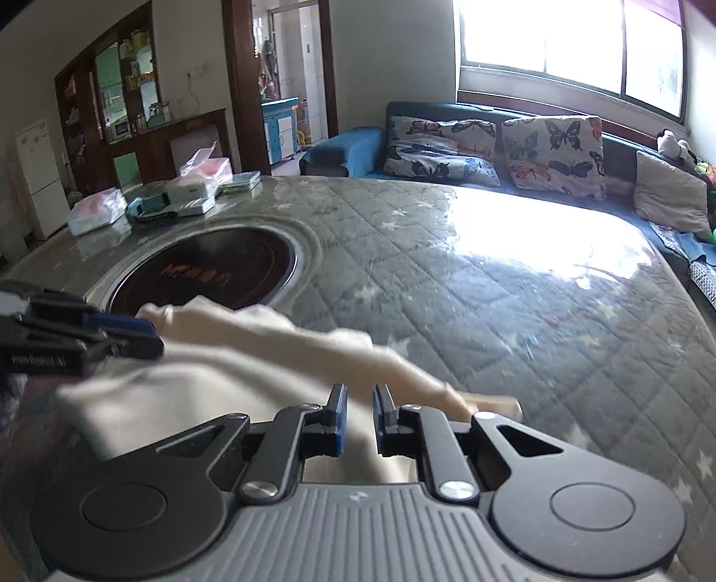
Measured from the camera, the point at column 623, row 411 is 179mm away.
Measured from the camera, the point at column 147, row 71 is 2339mm away.
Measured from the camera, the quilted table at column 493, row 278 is 320mm away.
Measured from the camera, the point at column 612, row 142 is 1437mm away.
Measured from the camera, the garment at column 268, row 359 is 222mm away.
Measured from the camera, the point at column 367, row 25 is 1653mm away.
